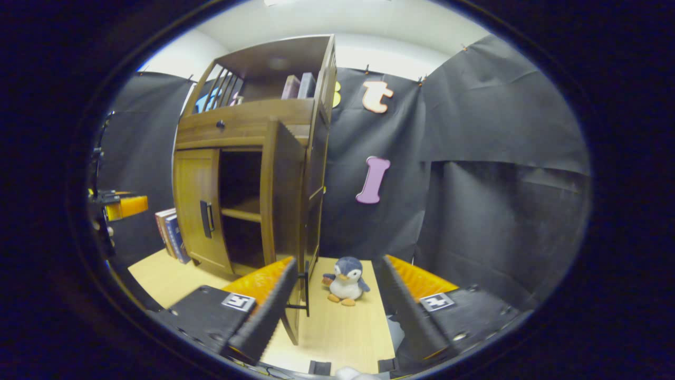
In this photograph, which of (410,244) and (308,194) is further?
(410,244)

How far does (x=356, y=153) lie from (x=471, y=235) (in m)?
0.745

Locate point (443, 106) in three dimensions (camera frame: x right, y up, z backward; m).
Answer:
(0.550, 0.516, -0.638)

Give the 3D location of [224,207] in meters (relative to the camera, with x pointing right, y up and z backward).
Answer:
(-0.373, -0.051, -0.457)

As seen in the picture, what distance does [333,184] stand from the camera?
95.3 centimetres

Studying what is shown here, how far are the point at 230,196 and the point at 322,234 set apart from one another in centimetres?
60.6

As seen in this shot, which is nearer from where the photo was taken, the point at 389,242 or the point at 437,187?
the point at 437,187

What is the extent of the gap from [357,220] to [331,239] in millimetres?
213

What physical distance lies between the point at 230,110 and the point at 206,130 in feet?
0.363

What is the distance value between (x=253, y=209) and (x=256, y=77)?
2.814ft

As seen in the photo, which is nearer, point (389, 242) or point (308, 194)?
point (308, 194)

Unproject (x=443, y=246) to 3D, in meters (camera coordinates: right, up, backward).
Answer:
(0.468, -0.265, -0.613)

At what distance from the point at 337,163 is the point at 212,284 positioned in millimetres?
952

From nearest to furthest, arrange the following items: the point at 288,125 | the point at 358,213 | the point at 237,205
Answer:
the point at 288,125, the point at 237,205, the point at 358,213

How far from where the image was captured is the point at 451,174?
0.614 meters

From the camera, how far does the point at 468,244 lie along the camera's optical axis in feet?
1.516

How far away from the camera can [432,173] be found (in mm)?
847

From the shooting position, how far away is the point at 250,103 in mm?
368

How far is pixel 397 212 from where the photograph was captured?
3.181ft

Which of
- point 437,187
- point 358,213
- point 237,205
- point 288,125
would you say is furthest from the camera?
point 358,213

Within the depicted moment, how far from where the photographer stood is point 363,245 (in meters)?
1.017

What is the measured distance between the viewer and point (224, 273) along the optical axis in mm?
541

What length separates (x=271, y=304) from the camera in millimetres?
74
